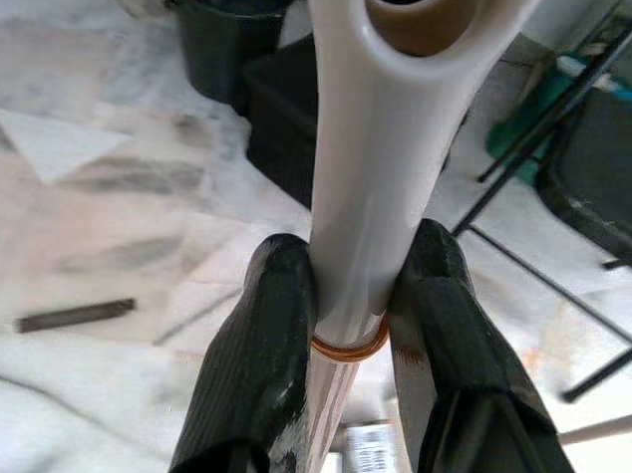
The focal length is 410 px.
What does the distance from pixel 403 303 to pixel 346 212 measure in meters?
0.023

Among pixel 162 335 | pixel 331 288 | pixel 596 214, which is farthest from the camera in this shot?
pixel 162 335

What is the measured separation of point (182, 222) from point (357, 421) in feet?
1.653

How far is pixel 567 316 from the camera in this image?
90.1 cm

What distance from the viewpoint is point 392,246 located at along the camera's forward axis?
7.6 cm

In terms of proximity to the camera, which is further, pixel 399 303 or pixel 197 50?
pixel 197 50

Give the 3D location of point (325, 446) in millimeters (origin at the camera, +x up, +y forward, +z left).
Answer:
(-78, 151, -4)

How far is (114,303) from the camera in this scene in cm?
73.9

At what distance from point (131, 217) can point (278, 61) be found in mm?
426

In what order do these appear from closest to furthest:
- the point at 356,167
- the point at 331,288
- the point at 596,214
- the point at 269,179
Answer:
1. the point at 356,167
2. the point at 331,288
3. the point at 596,214
4. the point at 269,179

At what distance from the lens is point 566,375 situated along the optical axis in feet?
2.732

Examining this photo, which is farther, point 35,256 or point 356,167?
point 35,256

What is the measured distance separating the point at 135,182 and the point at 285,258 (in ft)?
2.791

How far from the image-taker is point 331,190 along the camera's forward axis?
2.79 inches

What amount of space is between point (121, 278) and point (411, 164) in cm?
80.5

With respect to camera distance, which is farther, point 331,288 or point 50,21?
point 50,21

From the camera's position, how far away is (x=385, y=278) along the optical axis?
8.2 centimetres

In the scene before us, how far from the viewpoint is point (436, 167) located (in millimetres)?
67

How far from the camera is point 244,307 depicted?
75mm

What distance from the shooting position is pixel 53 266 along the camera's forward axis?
767 mm

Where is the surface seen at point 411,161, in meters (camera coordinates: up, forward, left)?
(0.012, 0.062, -0.015)

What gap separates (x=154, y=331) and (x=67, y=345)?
13.6cm

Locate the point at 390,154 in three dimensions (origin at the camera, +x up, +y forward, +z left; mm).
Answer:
(12, 62, -11)
